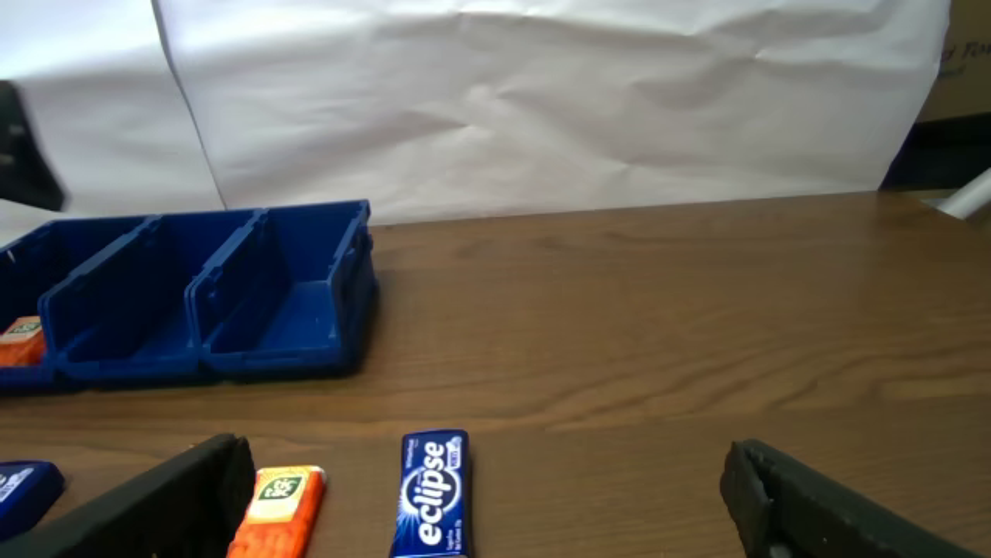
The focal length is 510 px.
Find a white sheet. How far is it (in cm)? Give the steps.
Position in the image: (541, 93)
Edge pixels: (197, 111), (918, 111)
Size in pixels = 918 - 197 = 721 px
True size ≈ 80.6 cm
Depth = focal length × true size / size in pixels = 510 × 80.6 / 721 = 57.0 cm
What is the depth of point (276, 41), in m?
0.498
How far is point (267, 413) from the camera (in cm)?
35.1
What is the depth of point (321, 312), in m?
0.456
